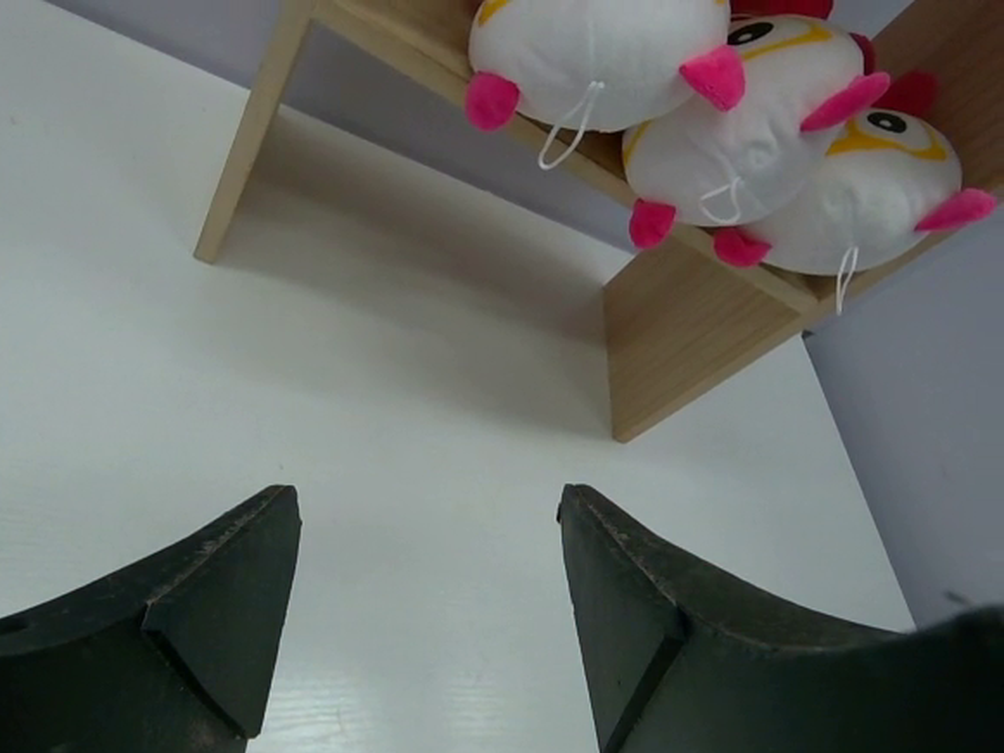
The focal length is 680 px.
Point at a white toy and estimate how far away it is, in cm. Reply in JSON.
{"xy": [883, 190], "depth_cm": 36.8}
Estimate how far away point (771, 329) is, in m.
0.49
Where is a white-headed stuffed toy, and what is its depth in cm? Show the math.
Position in the image: (579, 64)
Edges: (470, 84), (742, 84)
Size in the image = 742 − 470 = 272 px
Actual size ≈ 12.7 cm
Depth = focal length × actual size / size in the image = 680 × 12.7 / 272 = 31.8 cm
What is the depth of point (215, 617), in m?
0.10
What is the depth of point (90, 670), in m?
0.07
